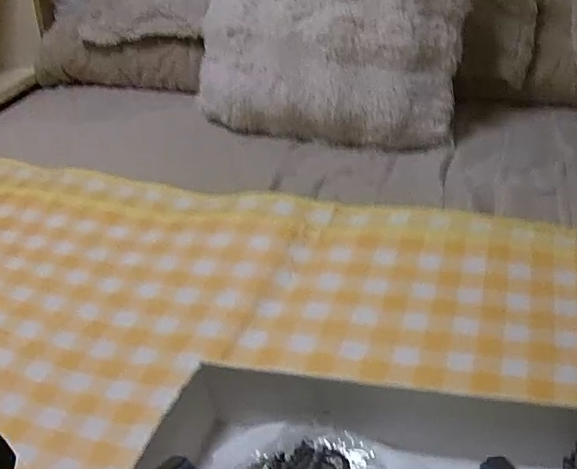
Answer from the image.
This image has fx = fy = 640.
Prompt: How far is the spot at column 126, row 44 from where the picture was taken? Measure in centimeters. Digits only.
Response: 96.1

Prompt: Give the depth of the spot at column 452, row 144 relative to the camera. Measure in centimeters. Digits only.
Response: 74.9

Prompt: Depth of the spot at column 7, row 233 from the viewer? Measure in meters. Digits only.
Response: 0.642

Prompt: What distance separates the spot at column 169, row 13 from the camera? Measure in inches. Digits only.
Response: 36.6

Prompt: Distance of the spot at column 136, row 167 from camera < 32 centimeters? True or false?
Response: False.

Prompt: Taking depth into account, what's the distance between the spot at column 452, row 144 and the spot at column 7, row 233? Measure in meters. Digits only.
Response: 0.517

